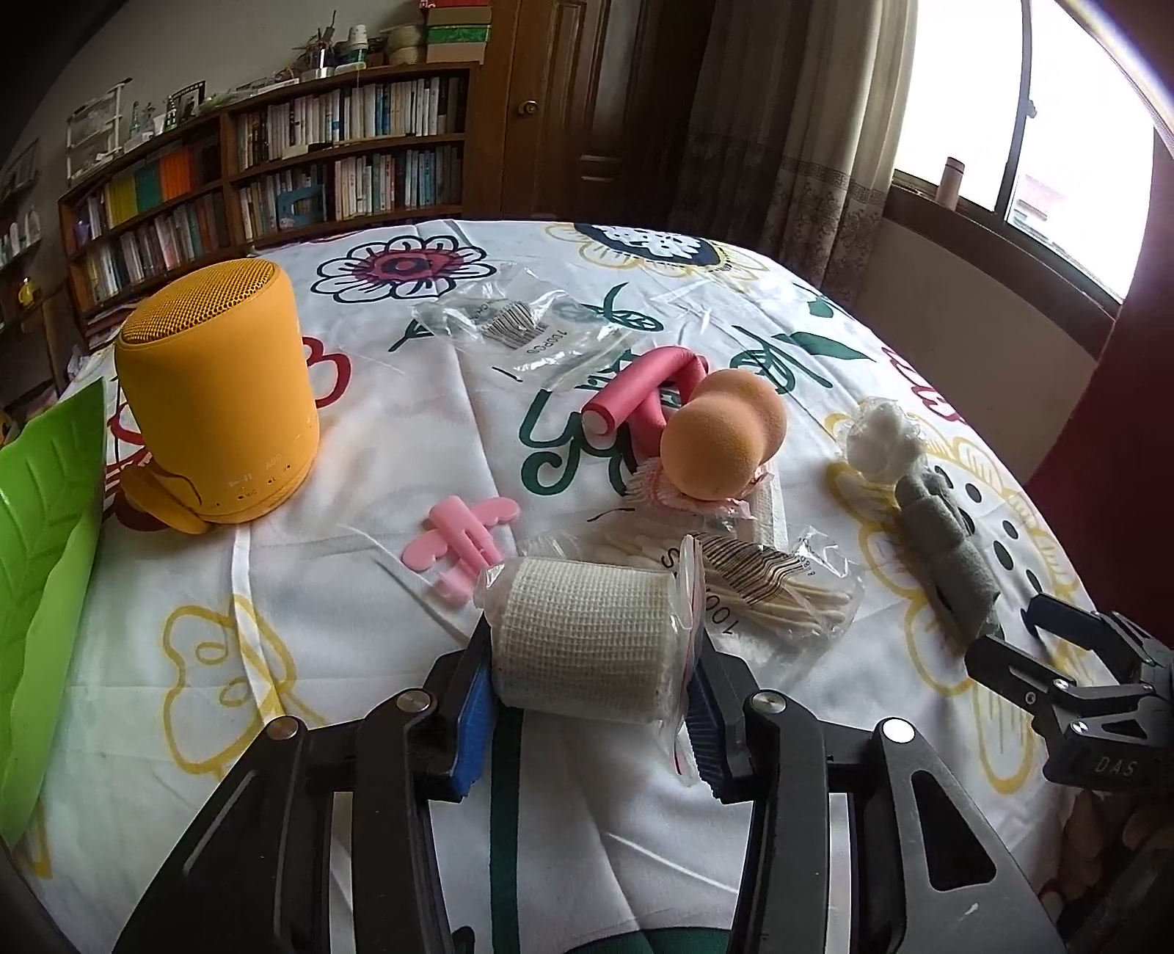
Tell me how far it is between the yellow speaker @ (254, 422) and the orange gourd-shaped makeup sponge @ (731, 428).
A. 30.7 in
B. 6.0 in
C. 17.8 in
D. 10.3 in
B
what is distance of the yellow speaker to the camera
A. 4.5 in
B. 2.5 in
A
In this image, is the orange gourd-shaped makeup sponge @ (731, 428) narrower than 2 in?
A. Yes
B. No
A
